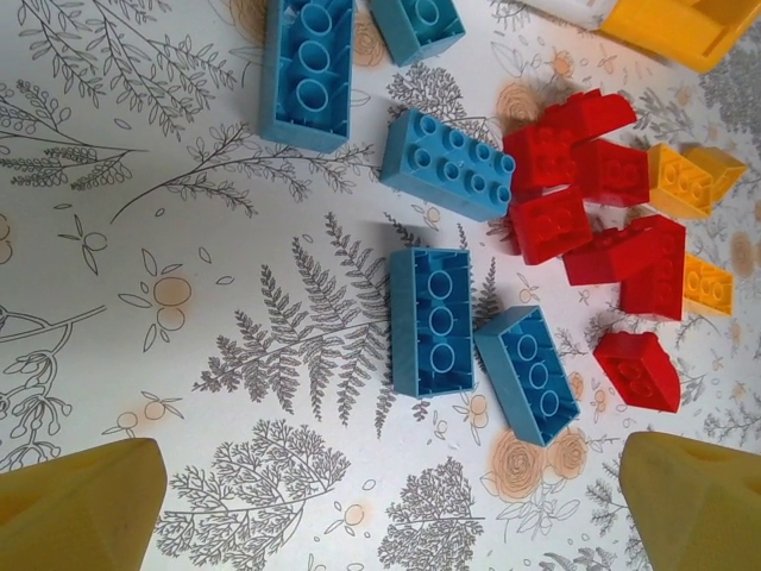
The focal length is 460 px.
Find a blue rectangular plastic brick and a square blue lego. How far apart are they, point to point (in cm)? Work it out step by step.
Blue rectangular plastic brick: pixel (516, 347), depth ≈ 22.5 cm
Square blue lego: pixel (440, 165), depth ≈ 21.0 cm
Gap in the image plane ≈ 9.3 cm
Depth gap = 22.5 − 21.0 = 1.5 cm
Distance = √(gap in the image plane² + depth gap²) = √(9.3² + 1.5²) = 9.4 cm
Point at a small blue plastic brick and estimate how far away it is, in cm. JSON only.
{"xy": [419, 29], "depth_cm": 21.5}
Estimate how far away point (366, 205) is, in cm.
21.5
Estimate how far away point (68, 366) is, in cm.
15.5
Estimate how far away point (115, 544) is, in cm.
7.9
